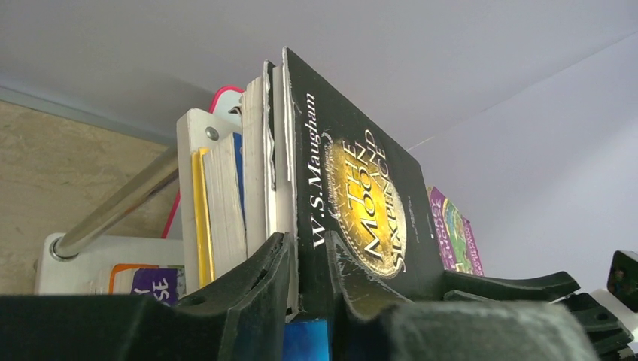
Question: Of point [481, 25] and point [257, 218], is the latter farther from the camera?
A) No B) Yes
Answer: A

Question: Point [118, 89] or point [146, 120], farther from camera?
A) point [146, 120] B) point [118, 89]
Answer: A

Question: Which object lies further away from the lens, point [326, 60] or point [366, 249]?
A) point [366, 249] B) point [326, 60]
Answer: B

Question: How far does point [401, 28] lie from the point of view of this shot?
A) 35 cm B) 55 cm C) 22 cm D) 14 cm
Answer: B

